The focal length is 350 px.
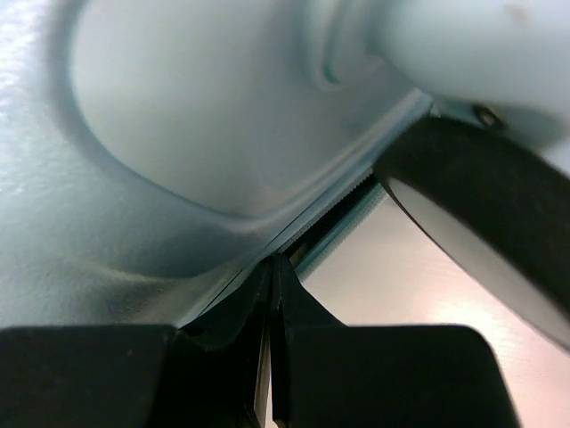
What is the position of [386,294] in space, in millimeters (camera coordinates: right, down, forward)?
(74, 57, 258)

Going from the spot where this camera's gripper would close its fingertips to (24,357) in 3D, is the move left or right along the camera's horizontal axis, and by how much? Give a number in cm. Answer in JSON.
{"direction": "left", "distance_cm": 1.8}

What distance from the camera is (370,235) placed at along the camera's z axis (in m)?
0.256

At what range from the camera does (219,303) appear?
3.56 inches

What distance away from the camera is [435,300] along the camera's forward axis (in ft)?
0.815

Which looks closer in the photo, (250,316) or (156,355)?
(156,355)

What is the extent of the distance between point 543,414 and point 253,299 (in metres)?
0.253

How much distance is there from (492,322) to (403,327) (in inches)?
9.87

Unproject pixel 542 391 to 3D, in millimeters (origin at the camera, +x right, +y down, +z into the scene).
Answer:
(170, 117, 232)

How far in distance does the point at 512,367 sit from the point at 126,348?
279 mm

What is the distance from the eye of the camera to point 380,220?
25.2 cm

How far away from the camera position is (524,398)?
23.5 cm

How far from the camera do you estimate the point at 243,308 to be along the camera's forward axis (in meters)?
0.089

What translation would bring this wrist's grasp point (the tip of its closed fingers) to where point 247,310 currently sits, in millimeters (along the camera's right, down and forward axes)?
(-5, 4, -62)

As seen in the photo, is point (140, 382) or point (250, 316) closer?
point (140, 382)

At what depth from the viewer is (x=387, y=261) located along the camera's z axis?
0.256 metres

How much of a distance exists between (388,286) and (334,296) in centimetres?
4.1

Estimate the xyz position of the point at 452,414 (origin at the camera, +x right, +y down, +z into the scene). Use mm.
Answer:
(14, 16, 28)

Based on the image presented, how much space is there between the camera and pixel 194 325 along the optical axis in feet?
0.245

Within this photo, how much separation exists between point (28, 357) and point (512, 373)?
28.6cm

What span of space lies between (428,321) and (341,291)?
0.213ft

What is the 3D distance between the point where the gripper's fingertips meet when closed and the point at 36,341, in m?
0.118

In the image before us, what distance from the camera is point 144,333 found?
1.29 inches
